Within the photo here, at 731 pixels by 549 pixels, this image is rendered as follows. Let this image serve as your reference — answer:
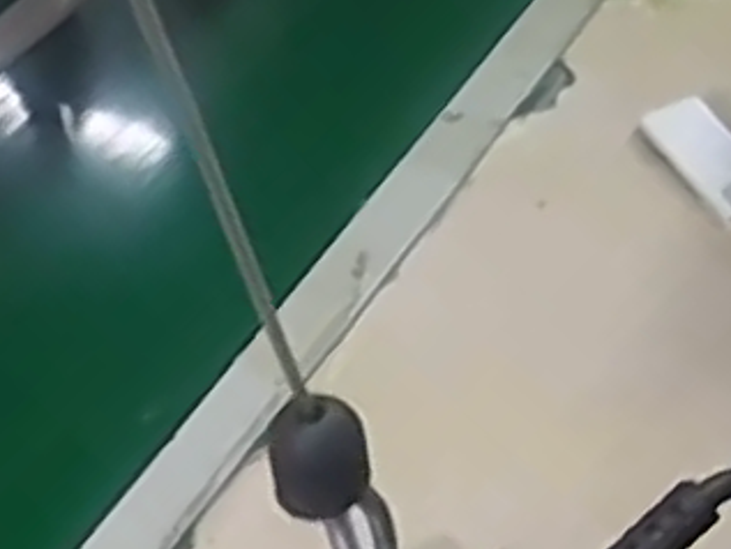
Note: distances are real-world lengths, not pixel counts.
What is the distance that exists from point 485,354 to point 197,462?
0.15 m

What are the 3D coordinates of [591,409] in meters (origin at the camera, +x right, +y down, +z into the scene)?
(0.110, 0.066, 0.635)

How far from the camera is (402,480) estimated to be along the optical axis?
610 mm

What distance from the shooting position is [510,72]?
811 mm

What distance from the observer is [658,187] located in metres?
0.72

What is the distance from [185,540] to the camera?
1.956 ft

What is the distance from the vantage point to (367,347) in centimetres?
66.8

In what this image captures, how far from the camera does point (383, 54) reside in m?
1.28

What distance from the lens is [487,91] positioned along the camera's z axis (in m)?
0.80

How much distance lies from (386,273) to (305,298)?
4.7 cm

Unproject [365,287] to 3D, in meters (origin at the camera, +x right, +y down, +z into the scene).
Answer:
(0.001, 0.007, 0.707)

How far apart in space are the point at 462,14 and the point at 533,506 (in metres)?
0.69

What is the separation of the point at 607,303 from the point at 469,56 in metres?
0.60

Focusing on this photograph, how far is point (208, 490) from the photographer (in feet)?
2.03

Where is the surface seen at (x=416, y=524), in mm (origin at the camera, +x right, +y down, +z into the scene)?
(24, 115, 602)

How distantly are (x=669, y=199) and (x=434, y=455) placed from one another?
208 mm

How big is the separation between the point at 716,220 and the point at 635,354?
0.10 metres

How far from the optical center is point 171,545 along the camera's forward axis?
0.59 meters
